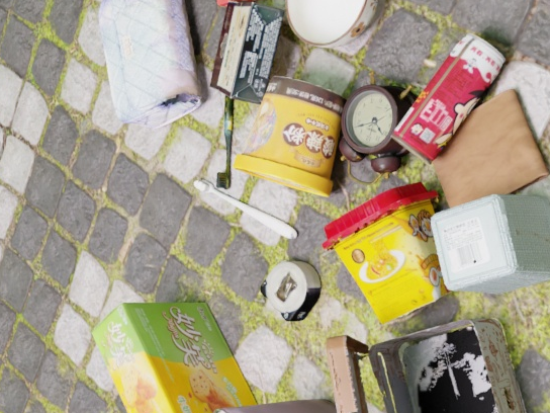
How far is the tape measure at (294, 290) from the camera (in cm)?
113.0
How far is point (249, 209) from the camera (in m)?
1.177
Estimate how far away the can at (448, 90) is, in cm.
97.4
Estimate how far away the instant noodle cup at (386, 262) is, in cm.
100.2
